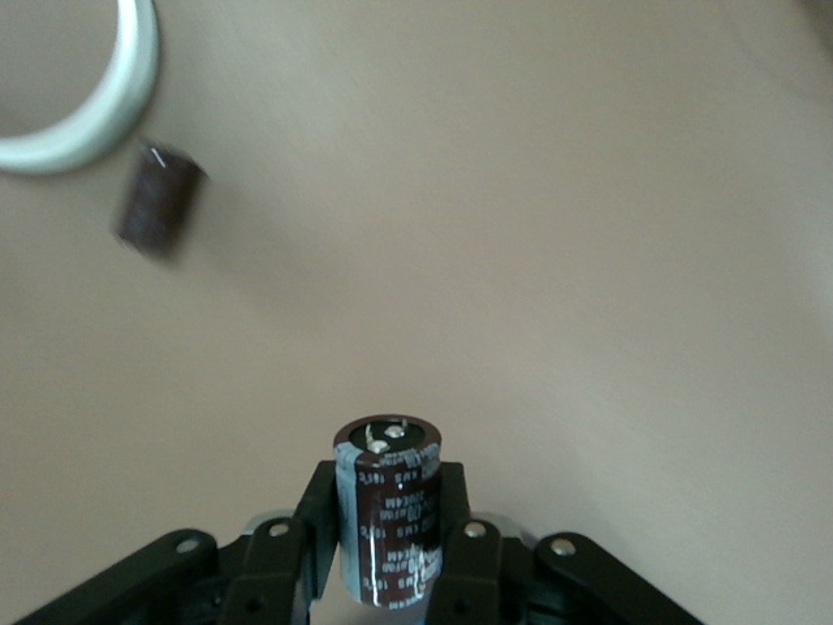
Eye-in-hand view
What size is the dark maroon capacitor at pixel [165, 181] along its longest edge? Tell me briefly. It's 6.4 cm long.
